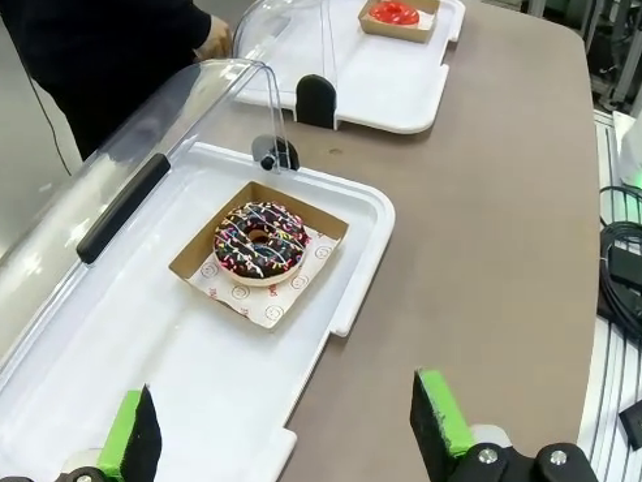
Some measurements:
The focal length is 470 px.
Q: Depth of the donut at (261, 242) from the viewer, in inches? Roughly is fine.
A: approximately 19 in
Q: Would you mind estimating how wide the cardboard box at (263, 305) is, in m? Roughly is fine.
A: approximately 0.13 m
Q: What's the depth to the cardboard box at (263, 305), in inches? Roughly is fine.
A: approximately 18 in
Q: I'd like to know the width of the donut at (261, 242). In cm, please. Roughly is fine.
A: approximately 9 cm
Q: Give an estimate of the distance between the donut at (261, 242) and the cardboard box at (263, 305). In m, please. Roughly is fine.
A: approximately 0.07 m
